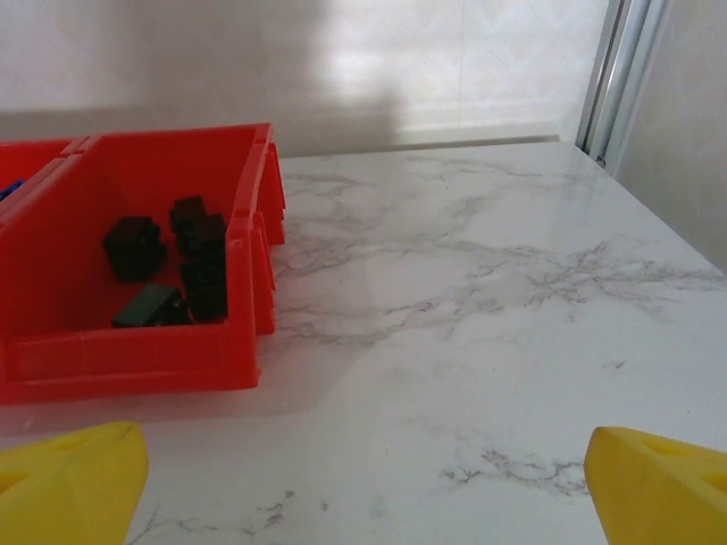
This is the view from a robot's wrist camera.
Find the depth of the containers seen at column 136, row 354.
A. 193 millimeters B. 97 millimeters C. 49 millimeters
A

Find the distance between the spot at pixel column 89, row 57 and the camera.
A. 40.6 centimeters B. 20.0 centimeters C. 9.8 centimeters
A

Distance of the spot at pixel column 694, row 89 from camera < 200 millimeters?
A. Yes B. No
B

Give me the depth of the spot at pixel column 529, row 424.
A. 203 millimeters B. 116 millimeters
A

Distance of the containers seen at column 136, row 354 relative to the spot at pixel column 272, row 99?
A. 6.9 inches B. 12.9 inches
B

